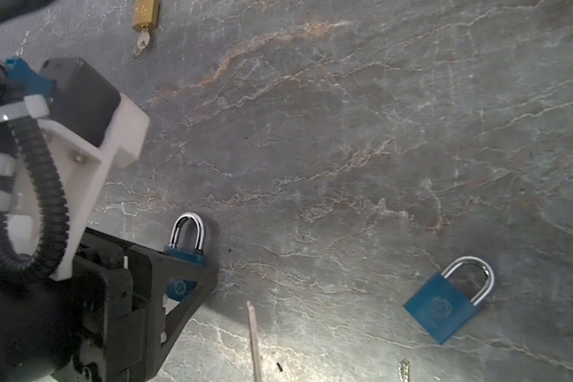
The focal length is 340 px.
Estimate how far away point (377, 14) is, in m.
0.21
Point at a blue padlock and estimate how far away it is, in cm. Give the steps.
Position in the image: (438, 306)
Opposite edges: (422, 326), (486, 263)
Span in the image = √((486 − 422)² + (326 − 263)²) = 90 px
Actual span ≈ 4.3 cm
Depth = focal length × actual span ÷ span in the image = 340 × 4.3 ÷ 90 = 16.2 cm
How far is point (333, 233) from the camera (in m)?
0.21
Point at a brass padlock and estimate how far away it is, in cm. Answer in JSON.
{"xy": [149, 4], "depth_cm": 30.8}
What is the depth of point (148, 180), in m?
0.30
